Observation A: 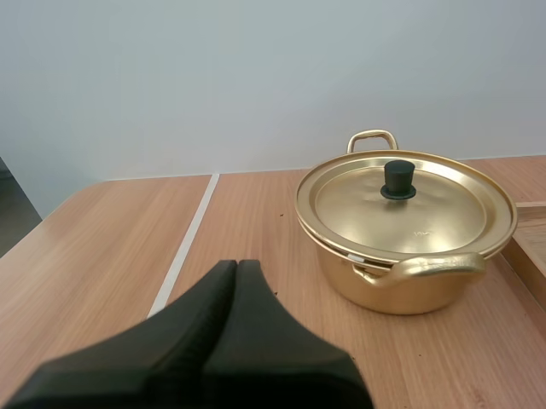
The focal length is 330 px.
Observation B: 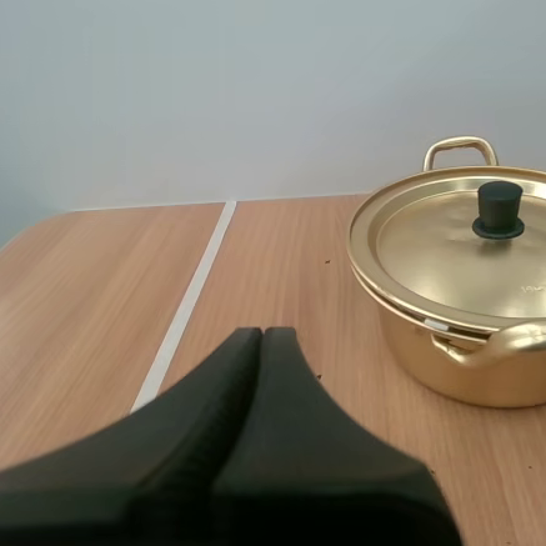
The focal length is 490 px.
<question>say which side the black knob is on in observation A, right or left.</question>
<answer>right</answer>
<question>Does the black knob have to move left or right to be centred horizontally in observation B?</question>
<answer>left</answer>
